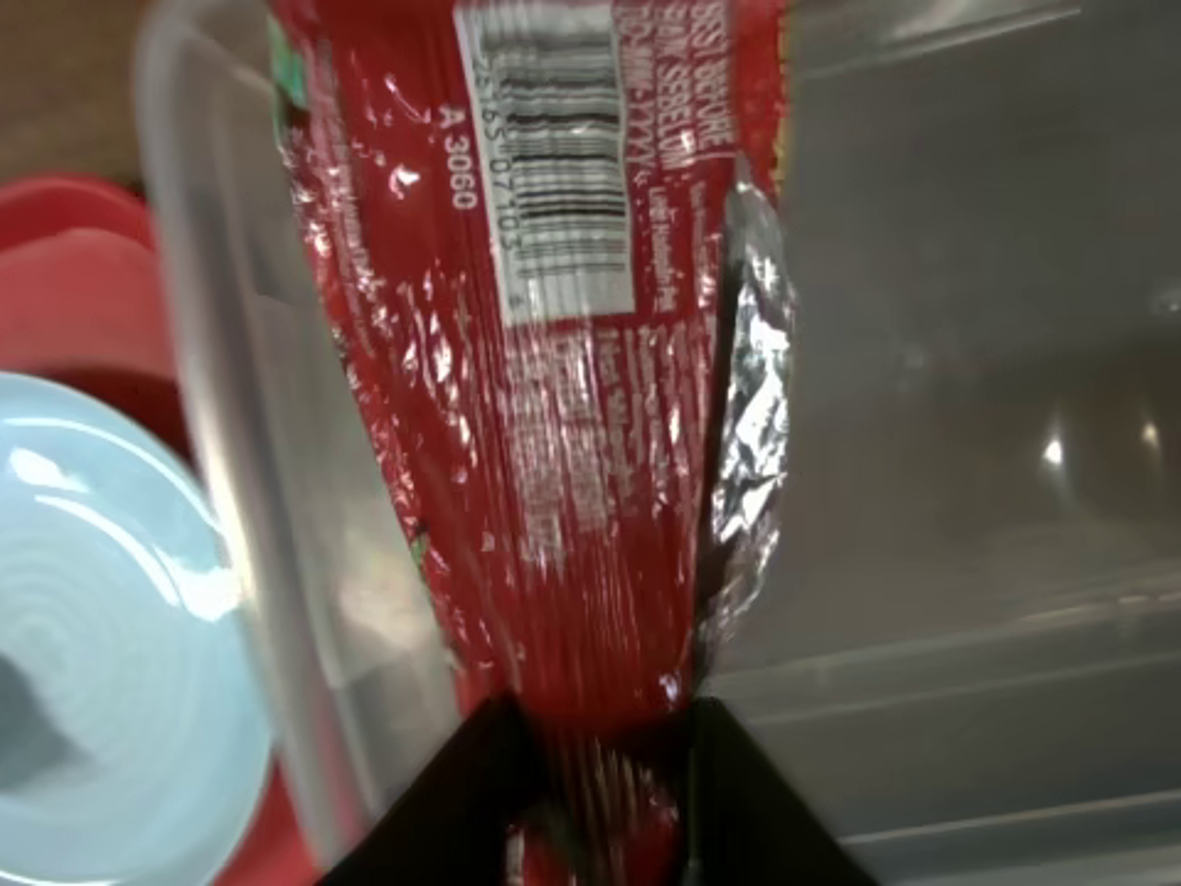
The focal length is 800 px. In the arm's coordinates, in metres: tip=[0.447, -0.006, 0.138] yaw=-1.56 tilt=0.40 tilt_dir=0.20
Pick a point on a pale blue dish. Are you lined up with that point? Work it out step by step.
Pale blue dish: pixel (20, 537)
Where the gripper would land: (598, 733)
Error right in the picture ≈ -0.200 m
Error up in the picture ≈ -0.003 m
Picture right, in the arm's axes = (cos(yaw), sin(yaw)) = (cos(-1.56), sin(-1.56)) = (0.011, -1.000)
Picture up, in the arm's axes = (-sin(yaw), cos(yaw)) = (1.000, 0.011)
Move = error right * picture right + error up * picture up = -0.200 * (0.011, -1.000) + (-0.003) * (1.000, 0.011) = (-0.005, 0.200) m
New position = tip + move = (0.447, -0.006) + (-0.005, 0.200) = (0.442, 0.194) m
Length of the move = sqrt((-0.005)^2 + 0.200^2) = 0.200 m
Lined up (within 0.02 m)? 0.200 >= 0.02, so no
